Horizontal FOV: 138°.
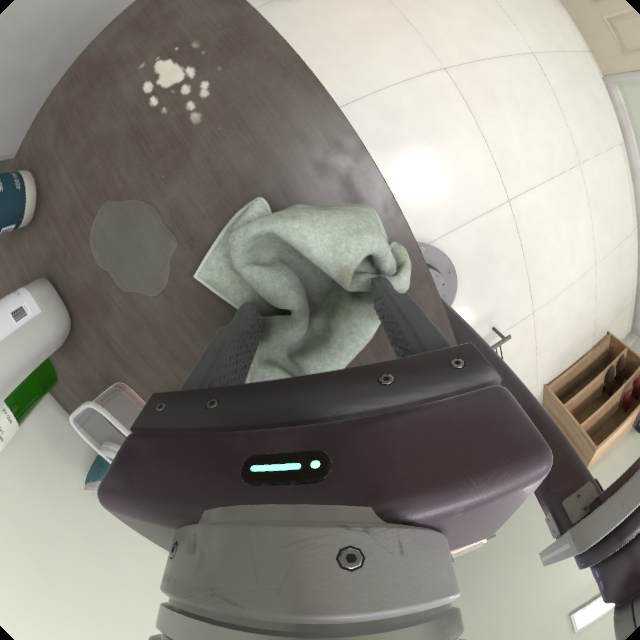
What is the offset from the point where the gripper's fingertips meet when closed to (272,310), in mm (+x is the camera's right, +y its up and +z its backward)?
(-38, -3, -43)

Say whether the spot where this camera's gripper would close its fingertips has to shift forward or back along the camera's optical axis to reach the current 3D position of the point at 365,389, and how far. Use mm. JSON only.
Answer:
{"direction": "back", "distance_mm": 119}

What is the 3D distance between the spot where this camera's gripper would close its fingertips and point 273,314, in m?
0.058

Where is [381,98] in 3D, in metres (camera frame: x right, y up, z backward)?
(0.216, 0.777, -0.691)

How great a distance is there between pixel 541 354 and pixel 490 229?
2.925ft

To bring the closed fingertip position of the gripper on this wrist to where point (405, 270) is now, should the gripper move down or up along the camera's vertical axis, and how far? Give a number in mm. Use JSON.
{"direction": "up", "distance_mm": 25}

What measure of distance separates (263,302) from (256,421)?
6.69 inches

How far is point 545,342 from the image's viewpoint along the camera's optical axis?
115.4 cm

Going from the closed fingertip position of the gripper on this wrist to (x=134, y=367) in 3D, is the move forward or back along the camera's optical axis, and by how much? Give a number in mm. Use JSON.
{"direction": "forward", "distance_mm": 76}

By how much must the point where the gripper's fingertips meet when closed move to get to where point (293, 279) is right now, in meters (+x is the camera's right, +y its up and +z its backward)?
(-0.016, 0.019, -0.006)

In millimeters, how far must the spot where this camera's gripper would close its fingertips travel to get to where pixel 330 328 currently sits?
33

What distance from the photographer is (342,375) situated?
0.073 metres

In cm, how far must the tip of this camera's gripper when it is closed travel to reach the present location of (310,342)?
5.4

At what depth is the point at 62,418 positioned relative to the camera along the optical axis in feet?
1.007

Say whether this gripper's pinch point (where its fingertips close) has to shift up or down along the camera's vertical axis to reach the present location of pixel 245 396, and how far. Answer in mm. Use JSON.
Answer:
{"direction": "down", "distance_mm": 33}

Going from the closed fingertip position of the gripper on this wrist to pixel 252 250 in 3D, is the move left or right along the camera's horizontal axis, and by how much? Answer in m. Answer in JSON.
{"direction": "left", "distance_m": 0.045}

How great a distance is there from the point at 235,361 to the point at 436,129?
41.21 inches

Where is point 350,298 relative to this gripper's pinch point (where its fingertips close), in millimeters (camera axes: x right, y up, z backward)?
(27, 6, -17)

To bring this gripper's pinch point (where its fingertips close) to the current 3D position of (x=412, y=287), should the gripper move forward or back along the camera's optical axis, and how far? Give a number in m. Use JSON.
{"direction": "forward", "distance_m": 0.038}

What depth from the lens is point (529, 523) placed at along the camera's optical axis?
2.953 ft
